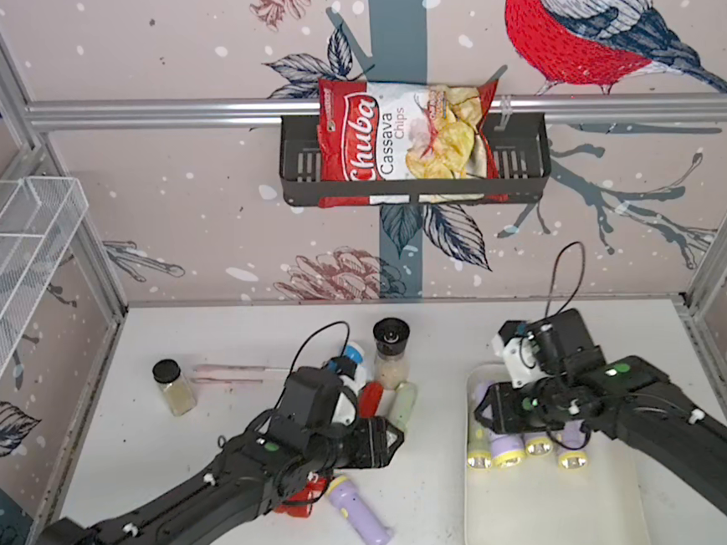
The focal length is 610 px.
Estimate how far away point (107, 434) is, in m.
1.058
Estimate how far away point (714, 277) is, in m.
1.215
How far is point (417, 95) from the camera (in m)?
0.865
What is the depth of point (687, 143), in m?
1.020
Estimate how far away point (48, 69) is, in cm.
91.7
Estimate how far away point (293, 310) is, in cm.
125.1
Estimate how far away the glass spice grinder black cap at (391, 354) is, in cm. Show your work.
Endpoints: (391, 318), (391, 389)
Actual span ≈ 13.0 cm
Span in the image = 389 - 318 = 71 px
Distance from the camera = focal length × actual span / span in the image = 610 × 13.0 / 71 = 111.7 cm
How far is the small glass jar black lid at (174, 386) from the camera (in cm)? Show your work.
Endpoints: (158, 358), (191, 414)
Actual span ≈ 11.7 cm
Span in the image = √((191 - 158)² + (414 - 358)²) = 65 px
Distance from the camera = focal length × actual span / span in the image = 610 × 11.7 / 65 = 109.8 cm
